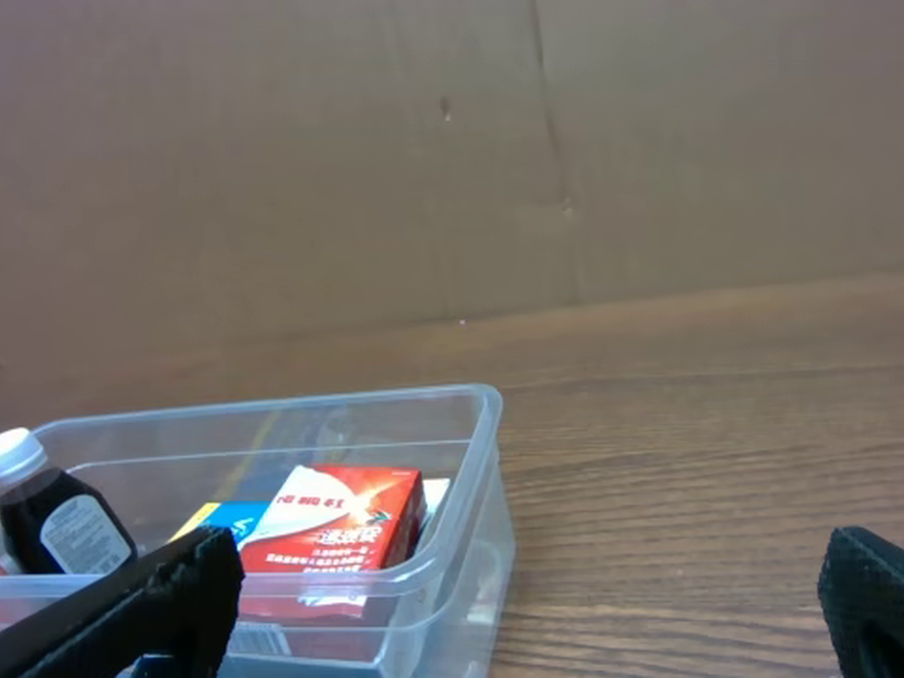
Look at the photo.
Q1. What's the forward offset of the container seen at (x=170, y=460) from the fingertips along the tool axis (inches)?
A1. I'd say 9.7 inches.

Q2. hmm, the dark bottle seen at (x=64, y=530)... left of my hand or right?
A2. Left, no doubt.

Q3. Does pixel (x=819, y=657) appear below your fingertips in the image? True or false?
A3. True.

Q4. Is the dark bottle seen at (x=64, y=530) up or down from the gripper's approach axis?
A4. The gripper should go down.

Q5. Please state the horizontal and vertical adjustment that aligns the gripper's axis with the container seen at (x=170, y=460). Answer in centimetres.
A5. It's 22.6 centimetres to the left and 16.1 centimetres down in the gripper's frame.

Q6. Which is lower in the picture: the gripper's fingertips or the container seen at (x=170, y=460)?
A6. The gripper's fingertips are lower in the picture.

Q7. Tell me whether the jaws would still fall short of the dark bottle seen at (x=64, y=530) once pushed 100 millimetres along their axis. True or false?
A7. True.

